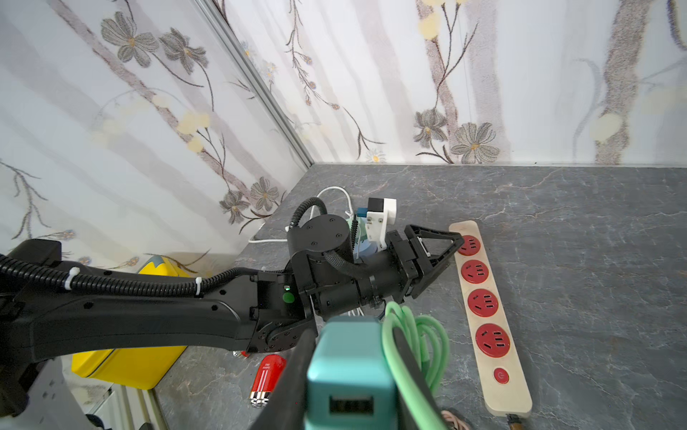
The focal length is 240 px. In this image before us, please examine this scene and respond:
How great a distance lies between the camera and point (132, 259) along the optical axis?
23.87 inches

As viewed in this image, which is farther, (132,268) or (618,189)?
(132,268)

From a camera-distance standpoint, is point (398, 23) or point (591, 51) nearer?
point (591, 51)

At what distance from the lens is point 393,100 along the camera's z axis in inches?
22.82

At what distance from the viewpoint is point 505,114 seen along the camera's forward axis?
0.468m

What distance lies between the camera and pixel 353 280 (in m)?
0.272

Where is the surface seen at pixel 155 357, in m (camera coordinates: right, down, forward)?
(-0.422, 0.303, 0.527)

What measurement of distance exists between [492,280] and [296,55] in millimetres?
656

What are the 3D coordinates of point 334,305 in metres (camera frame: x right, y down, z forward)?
(-0.015, 0.100, 0.266)

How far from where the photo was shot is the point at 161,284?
230mm

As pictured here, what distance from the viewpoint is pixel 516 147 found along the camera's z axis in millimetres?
496

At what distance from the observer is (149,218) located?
623mm

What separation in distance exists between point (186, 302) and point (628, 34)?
610mm

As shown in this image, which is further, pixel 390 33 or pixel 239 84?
pixel 239 84

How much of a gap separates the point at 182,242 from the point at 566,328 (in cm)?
83.7

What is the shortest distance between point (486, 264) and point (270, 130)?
75.3 cm

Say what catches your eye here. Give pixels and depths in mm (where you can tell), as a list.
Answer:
- teal plug (349, 357): 74 mm
- green cord (420, 335)

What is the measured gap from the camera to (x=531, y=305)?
1.080ft
